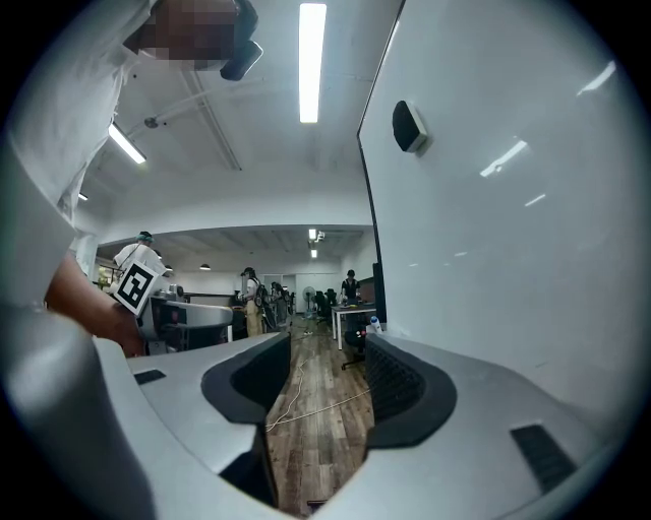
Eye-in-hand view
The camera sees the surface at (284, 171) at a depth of 8.6 ft.
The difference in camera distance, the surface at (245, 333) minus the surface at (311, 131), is 2.2 ft.
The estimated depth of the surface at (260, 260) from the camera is 16.9 ft.
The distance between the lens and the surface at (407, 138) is 0.8 ft.
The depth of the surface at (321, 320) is 16.6 ft.
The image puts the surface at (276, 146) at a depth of 7.4 ft.
